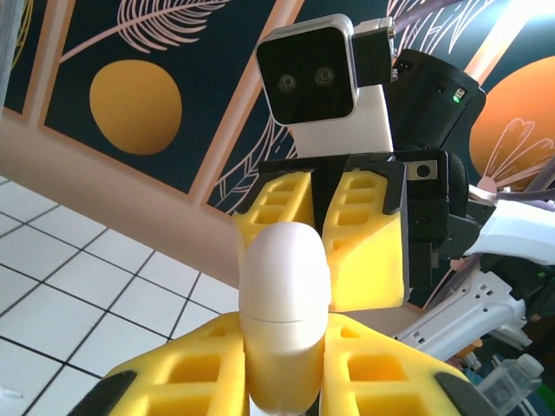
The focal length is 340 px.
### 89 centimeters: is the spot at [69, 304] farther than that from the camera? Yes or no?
no

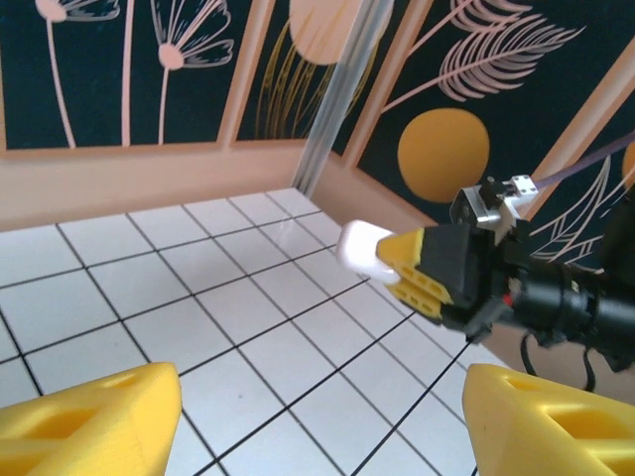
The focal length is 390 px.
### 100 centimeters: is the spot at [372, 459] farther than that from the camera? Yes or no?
no

